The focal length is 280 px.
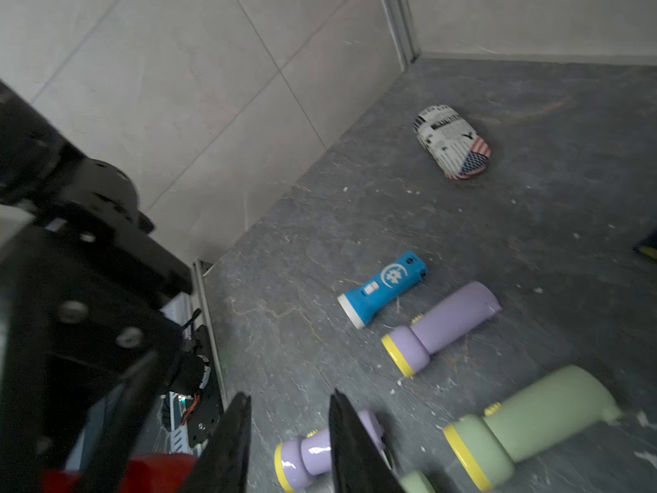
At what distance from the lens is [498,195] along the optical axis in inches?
15.40

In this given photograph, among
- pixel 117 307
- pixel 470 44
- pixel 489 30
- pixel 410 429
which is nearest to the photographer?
pixel 117 307

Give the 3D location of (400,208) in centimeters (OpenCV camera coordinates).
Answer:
(11.1, -5.7, 46.0)

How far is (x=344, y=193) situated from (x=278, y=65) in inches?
11.76

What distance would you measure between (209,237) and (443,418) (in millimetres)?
609

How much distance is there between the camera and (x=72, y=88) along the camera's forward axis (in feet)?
1.40

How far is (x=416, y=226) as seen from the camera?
0.43 m

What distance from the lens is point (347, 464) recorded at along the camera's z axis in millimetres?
71

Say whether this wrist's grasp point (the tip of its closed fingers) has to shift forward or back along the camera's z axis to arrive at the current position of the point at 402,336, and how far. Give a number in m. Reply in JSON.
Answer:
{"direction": "forward", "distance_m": 0.218}

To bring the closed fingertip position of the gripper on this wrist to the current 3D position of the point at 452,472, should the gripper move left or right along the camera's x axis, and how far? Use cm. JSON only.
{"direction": "right", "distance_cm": 12.5}

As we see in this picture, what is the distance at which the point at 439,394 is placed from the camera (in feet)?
1.01

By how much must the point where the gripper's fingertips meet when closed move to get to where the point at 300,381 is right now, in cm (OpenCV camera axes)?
(-3.0, 12.8, 29.6)

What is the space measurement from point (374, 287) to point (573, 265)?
0.20m

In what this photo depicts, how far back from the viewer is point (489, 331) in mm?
317

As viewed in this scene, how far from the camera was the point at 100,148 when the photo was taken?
48.4 centimetres

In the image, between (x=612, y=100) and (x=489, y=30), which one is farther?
(x=489, y=30)

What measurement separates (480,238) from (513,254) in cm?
3.9

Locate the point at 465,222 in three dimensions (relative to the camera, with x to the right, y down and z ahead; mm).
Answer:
(178, -30, 394)

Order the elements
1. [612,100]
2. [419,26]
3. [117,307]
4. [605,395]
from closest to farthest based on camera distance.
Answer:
[117,307], [605,395], [612,100], [419,26]

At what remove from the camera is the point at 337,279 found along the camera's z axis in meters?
0.45

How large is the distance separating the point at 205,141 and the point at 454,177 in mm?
491

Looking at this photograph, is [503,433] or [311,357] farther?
[311,357]

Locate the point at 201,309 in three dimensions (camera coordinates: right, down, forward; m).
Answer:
(-0.284, 0.130, 0.578)

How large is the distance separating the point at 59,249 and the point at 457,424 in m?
0.31

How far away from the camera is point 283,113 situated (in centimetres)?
63.5

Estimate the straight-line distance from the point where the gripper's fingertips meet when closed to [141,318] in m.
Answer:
0.06

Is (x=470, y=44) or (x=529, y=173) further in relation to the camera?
(x=470, y=44)
